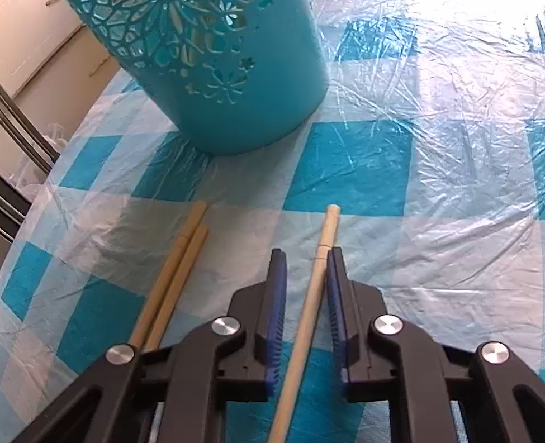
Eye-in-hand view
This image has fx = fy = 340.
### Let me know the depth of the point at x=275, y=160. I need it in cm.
17.6 cm

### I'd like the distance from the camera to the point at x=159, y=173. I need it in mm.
210 mm

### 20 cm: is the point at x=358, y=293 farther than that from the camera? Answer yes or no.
no

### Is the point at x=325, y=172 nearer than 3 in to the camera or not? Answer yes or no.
no

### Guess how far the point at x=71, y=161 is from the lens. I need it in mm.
278 mm

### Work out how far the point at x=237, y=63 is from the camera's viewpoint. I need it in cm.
14.0 cm

